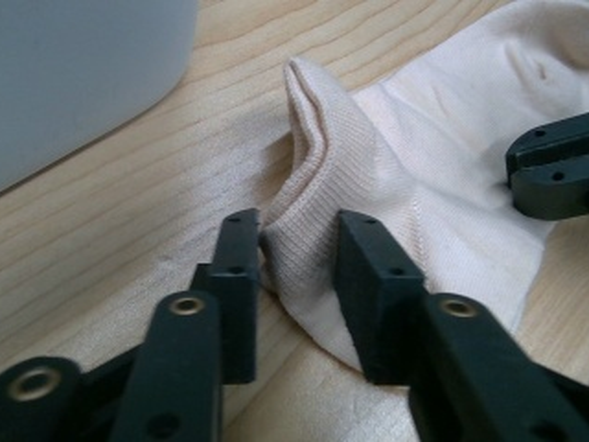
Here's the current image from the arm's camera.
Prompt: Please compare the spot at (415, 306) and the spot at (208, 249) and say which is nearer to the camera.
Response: The spot at (415, 306)

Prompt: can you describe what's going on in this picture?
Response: a dark gripper has its two fingers on either side of the ribbed end of a pale sock, which is lying on a light wood surface. another dark gripper part reaches in from the right, over the other end of the sock. a smooth pale grey object with a rounded corner sits at the top left.

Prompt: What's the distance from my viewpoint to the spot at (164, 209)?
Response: 4.5 in

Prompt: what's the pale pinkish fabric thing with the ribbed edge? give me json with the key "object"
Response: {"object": "sock"}

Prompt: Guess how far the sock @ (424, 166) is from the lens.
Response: 5.3 in

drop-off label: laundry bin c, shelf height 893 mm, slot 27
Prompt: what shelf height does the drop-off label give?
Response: the label gives a shelf height of 893 mm.

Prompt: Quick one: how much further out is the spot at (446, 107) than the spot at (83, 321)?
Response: 2.6 in

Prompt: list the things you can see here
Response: there's a pale sock, a light wood surface, a smooth pale grey object in the corner, and dark gripper parts.

